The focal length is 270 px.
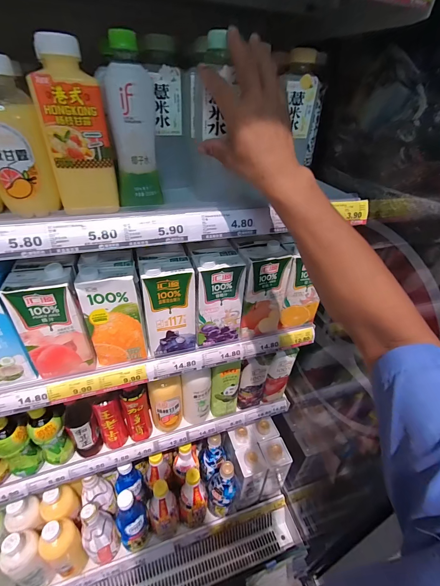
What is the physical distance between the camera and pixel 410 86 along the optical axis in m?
0.424

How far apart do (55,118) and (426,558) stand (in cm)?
51.0

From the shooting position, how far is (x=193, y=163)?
1.511ft

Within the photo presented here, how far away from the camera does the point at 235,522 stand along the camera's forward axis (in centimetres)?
89.8

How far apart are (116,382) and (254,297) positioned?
318 millimetres

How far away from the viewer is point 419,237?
17.54 inches

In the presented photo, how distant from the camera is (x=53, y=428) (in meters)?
0.588

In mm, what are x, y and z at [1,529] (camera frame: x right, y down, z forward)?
(-571, 618, 710)

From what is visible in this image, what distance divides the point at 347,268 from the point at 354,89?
1.376 feet

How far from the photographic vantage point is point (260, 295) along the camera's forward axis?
1.824 ft

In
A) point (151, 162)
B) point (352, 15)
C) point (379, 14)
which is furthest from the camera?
point (352, 15)

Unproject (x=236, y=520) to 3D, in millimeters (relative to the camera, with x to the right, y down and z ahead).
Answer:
(53, 753, 901)

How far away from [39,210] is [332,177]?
21.73 inches

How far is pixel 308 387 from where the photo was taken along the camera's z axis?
79.2 centimetres

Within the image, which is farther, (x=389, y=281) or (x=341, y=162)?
(x=341, y=162)

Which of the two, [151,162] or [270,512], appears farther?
[270,512]

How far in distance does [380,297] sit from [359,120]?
0.398 metres

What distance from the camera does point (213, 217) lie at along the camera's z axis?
411mm

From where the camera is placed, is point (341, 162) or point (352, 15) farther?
point (341, 162)

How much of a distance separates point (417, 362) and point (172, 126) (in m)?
0.450

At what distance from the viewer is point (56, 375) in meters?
0.498

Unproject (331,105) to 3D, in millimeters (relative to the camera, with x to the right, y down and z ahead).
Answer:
(226, -382, 564)

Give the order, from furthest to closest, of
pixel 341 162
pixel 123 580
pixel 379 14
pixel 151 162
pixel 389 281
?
pixel 123 580 → pixel 341 162 → pixel 379 14 → pixel 151 162 → pixel 389 281
